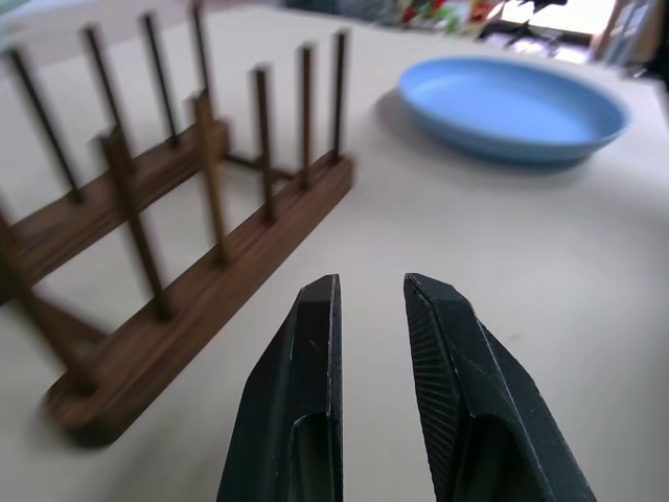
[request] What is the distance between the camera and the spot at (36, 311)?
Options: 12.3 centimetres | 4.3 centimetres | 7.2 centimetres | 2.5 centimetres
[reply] 12.3 centimetres
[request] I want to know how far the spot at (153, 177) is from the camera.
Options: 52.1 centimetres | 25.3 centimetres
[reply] 25.3 centimetres
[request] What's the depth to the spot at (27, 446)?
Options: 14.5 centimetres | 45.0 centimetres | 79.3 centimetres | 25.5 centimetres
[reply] 14.5 centimetres
